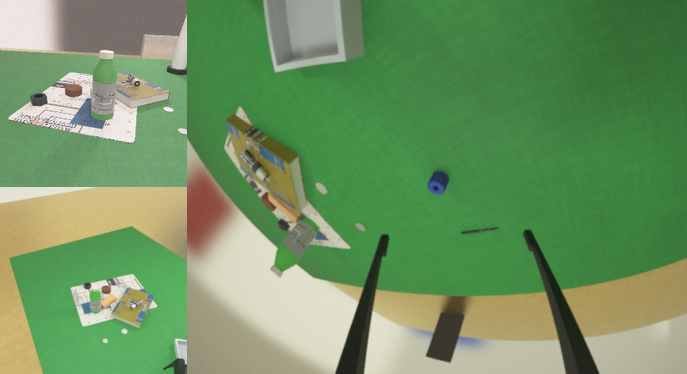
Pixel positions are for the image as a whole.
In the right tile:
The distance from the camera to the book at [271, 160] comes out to 29.4 centimetres.
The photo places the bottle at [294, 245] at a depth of 39.2 centimetres.
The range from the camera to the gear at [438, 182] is 22.6 centimetres.
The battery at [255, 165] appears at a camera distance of 30.2 centimetres.
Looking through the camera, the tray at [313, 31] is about 15.9 centimetres away.
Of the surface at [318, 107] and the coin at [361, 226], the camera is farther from the coin at [361, 226].
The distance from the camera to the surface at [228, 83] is 24.2 centimetres.
